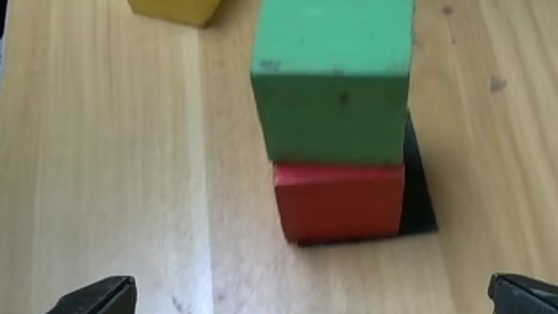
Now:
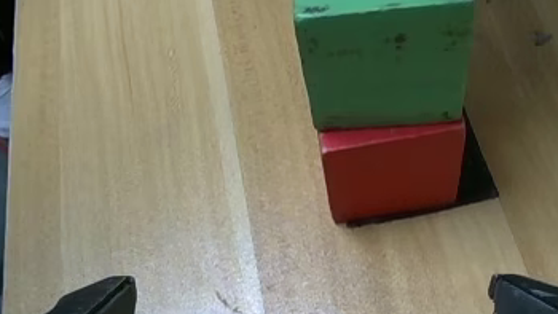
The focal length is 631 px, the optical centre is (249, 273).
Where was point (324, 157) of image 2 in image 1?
[276, 188]
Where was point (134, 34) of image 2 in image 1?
[120, 38]
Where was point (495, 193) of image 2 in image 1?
[434, 228]
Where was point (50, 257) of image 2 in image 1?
[22, 249]
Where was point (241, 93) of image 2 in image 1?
[214, 107]
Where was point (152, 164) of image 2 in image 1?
[125, 169]
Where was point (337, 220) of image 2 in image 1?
[288, 240]
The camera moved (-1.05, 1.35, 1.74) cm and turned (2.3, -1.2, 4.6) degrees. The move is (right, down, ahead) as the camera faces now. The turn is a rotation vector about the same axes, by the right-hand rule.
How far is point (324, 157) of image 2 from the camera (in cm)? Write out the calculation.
Same point in image 1: (276, 188)
Lens distortion: small
Corrected for the turn = (276, 188) rotated by (-2.3, 1.2, -4.6) degrees = (283, 211)
Parallax in y = 211 - 157 = 54 px
Pixels from centre = 211 - 273 = -62 px
Depth = (focal length × move down - pixels from centre × move ahead) / parallax = (631 × 1.35 - (-62) × 1.74) / 54 = (851.85 - (-107.88)) / 54 = 959.73 / 54 = 17.8 cm
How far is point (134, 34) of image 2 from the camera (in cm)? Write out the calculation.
Same point in image 1: (120, 38)
Lens distortion: small
Corrected for the turn = (120, 38) rotated by (-2.3, 1.2, -4.6) degrees = (118, 78)
Parallax in y = 78 - 34 = 44 px
Pixels from centre = 78 - 273 = -195 px
Depth = (focal length × move down - pixels from centre × move ahead) / parallax = (631 × 1.35 - (-195) × 1.74) / 44 = (851.85 - (-339.3)) / 44 = 1191.15 / 44 = 27.1 cm
